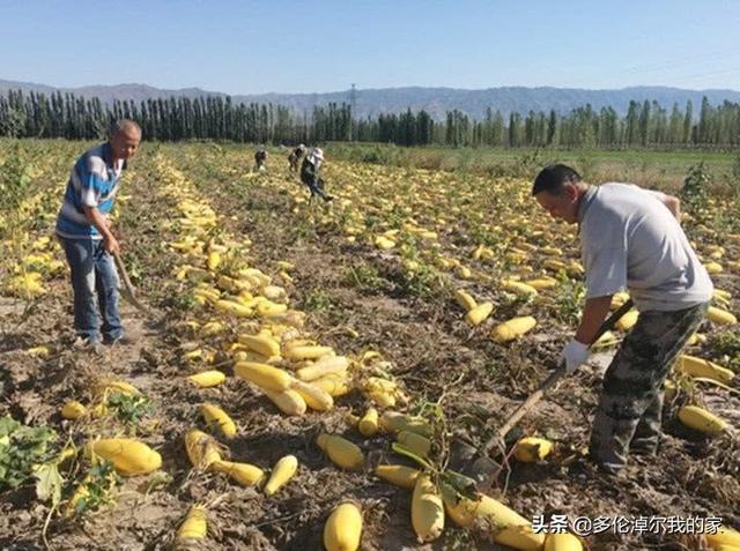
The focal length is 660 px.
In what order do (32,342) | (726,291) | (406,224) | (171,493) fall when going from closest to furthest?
(171,493)
(32,342)
(726,291)
(406,224)

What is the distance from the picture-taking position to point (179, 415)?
4.43 m

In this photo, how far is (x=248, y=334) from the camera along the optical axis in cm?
553

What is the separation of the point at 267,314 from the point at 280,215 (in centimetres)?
733

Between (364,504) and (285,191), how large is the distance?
46.2 feet

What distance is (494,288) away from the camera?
25.1 feet

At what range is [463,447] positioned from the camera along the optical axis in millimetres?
3705

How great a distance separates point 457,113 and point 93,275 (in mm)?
55033

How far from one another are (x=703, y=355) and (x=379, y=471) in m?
3.46

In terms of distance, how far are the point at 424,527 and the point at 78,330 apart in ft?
11.9

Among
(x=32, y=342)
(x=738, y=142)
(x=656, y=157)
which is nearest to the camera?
(x=32, y=342)

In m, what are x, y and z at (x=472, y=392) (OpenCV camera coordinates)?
(0.76, 0.87, 4.88)

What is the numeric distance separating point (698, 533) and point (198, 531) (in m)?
2.38

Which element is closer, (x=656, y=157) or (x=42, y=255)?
(x=42, y=255)

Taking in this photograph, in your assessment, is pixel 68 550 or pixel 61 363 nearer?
pixel 68 550

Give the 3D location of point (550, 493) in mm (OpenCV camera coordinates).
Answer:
(984, 1188, 3568)

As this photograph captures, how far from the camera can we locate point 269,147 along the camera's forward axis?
46969 millimetres

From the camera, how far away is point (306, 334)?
18.7ft

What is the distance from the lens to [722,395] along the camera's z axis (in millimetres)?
4902

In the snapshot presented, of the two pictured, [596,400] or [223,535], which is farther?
[596,400]

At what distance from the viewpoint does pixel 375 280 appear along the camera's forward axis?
25.5 ft

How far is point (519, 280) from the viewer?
26.2 ft

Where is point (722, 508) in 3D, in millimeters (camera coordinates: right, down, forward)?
(1848, 1226, 3445)
